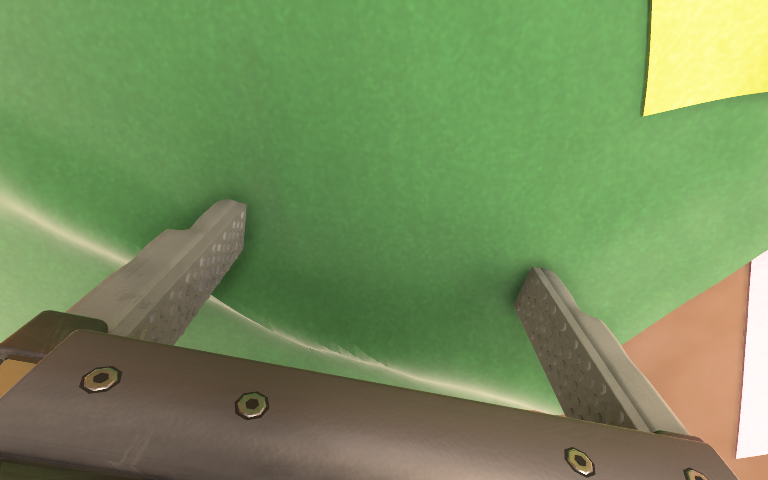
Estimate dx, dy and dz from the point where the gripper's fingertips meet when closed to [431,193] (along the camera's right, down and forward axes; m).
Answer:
(0.016, -0.024, -0.009)

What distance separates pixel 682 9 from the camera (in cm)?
11.5

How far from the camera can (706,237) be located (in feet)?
0.482

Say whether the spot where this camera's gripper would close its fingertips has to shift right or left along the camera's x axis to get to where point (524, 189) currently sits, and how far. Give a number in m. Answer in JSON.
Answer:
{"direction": "right", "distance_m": 0.050}

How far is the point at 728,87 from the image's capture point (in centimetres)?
12.4

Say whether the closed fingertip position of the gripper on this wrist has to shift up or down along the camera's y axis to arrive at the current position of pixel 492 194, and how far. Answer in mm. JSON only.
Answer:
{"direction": "up", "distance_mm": 24}

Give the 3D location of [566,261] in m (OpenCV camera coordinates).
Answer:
(0.072, 0.008, 0.153)

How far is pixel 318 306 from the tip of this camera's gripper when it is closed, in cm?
3.5

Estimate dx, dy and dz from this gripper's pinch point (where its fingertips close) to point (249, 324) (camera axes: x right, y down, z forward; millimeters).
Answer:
(-60, 30, 18)

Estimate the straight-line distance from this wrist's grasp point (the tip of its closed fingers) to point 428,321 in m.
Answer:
0.032

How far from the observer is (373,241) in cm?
15.2

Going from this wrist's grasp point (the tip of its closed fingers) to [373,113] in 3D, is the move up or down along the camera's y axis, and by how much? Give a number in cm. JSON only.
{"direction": "up", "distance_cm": 4.9}

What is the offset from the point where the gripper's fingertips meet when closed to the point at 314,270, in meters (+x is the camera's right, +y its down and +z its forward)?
(-0.030, 0.005, 0.005)

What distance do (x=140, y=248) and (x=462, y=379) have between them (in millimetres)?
136

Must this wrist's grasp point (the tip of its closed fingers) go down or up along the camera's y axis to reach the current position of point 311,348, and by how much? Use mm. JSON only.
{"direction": "down", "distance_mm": 39}

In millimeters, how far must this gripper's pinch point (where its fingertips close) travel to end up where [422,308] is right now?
26

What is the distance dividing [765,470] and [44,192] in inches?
14.16

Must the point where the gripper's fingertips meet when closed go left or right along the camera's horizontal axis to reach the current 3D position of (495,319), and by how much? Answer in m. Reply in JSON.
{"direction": "right", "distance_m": 0.045}

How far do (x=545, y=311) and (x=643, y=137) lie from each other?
0.224 feet

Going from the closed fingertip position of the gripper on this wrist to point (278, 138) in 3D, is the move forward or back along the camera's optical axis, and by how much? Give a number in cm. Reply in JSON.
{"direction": "back", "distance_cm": 1.9}
